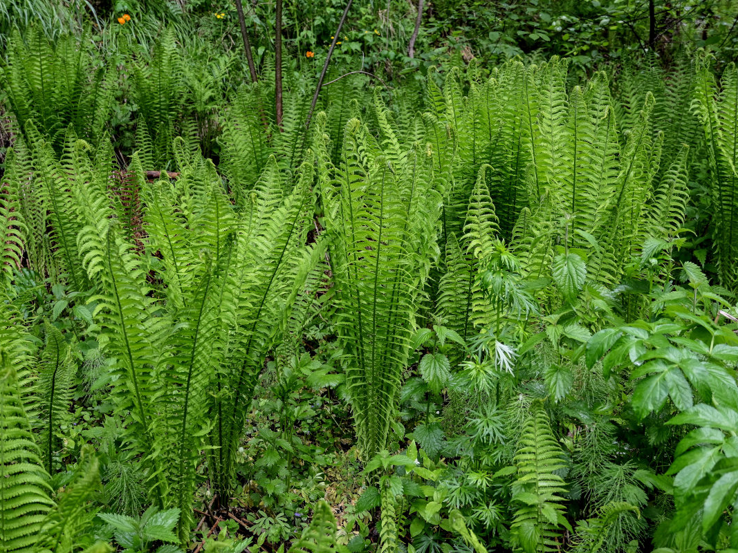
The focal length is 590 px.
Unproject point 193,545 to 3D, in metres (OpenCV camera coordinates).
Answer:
(-0.60, 0.92, 2.03)

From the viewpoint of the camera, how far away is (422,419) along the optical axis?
2.48 m

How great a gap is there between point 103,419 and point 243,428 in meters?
0.67

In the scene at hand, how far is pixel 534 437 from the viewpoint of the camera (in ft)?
5.90

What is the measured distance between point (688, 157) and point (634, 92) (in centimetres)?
71

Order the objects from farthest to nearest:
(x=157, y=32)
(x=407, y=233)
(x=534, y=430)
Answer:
(x=157, y=32)
(x=407, y=233)
(x=534, y=430)

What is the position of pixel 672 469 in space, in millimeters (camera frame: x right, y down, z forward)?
(698, 444, 1331)

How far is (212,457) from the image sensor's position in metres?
2.17

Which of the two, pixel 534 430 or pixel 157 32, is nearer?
pixel 534 430

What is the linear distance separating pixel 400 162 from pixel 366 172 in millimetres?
639

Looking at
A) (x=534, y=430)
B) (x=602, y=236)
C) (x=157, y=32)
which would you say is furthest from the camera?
(x=157, y=32)

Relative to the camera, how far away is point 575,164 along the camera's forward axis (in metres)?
2.74

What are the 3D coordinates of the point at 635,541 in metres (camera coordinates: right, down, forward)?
(0.81, 0.80, 1.75)

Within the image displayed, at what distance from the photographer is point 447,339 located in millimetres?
2488

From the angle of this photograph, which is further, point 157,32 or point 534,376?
point 157,32

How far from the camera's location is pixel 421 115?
3.28m

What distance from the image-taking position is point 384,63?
222 inches

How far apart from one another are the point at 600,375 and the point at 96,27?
532 cm

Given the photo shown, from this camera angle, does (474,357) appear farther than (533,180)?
No

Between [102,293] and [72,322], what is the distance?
11.9 inches

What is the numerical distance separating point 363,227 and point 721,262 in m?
2.18

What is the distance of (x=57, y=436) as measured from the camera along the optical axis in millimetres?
2180

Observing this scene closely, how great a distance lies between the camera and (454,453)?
209 centimetres
